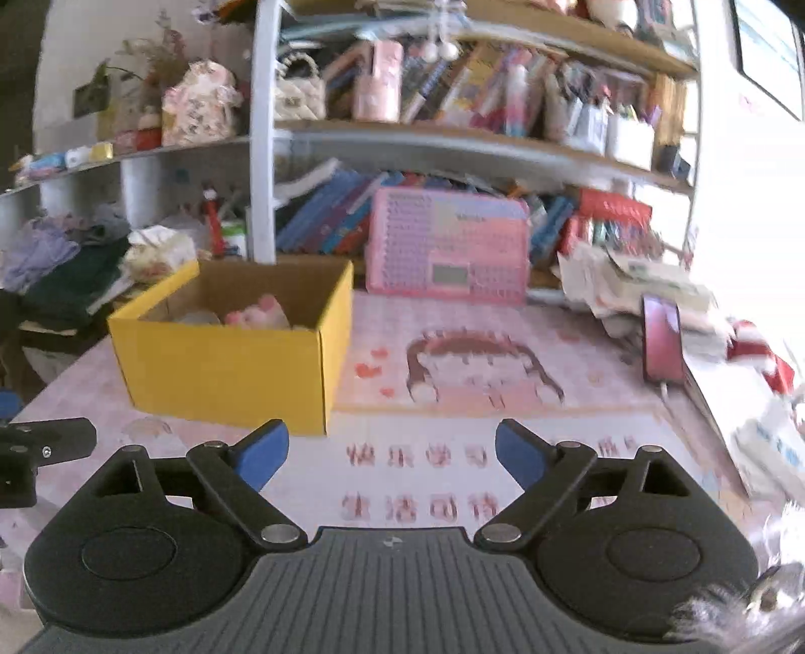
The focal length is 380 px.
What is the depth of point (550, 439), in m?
0.374
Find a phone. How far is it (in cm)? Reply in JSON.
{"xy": [663, 364], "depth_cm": 46.1}
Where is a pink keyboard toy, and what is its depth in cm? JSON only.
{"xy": [434, 244], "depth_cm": 70.8}
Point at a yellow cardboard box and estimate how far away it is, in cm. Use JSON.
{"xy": [211, 373], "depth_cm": 33.3}
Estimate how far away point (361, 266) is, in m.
0.752
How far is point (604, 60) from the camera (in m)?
0.573
